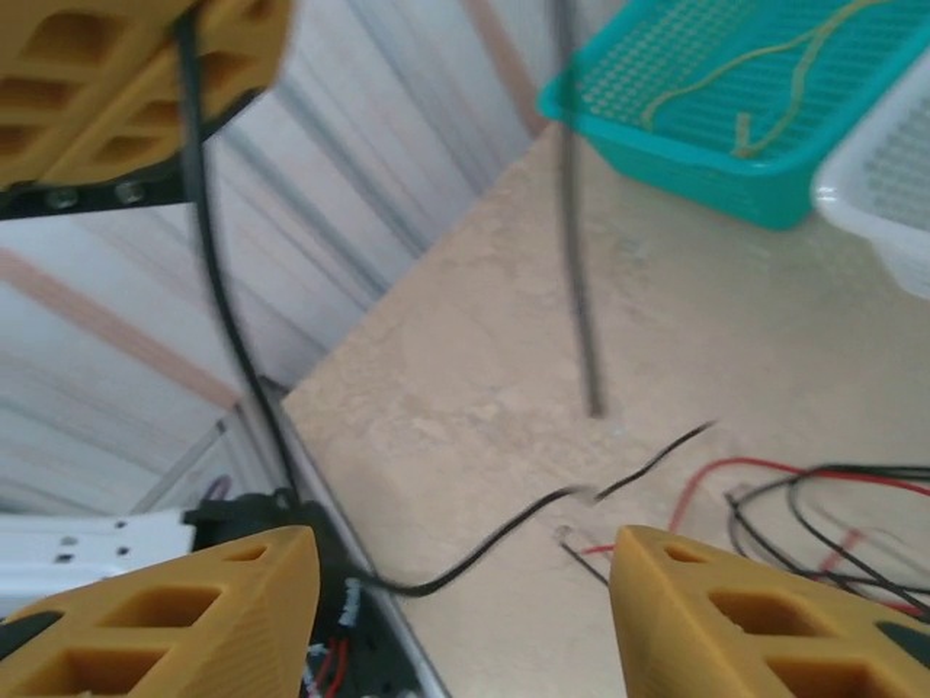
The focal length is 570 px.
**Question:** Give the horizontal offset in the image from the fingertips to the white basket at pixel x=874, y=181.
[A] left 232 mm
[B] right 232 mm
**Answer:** B

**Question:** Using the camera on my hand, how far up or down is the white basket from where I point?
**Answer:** up 10 mm

